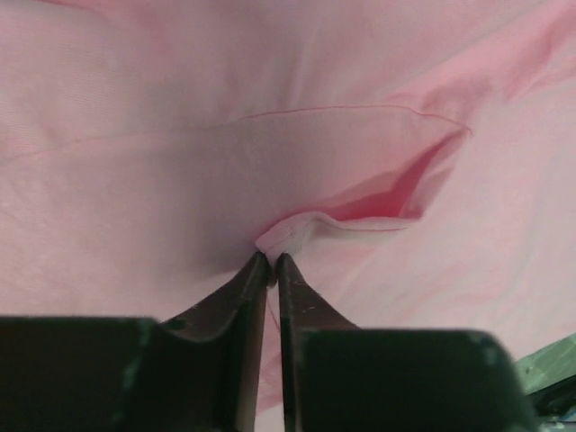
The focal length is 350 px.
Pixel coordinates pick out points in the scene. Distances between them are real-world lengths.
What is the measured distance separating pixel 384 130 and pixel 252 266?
73mm

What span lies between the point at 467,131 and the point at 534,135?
4.5 cm

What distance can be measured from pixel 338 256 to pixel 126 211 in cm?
9.4

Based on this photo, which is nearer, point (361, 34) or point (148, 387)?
point (148, 387)

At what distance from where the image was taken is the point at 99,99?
0.102 m

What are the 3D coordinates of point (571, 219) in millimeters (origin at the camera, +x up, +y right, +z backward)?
(-1, 183, -224)

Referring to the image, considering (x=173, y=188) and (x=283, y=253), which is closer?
(x=173, y=188)

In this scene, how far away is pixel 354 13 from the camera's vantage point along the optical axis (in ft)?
0.366

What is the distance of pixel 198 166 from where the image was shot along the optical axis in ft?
0.402

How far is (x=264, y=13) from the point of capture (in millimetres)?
103

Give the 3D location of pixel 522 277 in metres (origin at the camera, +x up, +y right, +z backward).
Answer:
(-0.042, 0.166, -0.246)

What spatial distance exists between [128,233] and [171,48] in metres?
0.066

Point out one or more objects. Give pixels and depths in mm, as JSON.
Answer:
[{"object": "pink shirt", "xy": [297, 225], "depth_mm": 145}]

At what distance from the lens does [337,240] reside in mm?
160

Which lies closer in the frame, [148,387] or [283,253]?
[148,387]

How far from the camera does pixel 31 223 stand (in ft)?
0.377

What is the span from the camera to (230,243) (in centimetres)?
14.3

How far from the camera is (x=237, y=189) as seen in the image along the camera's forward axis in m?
0.132
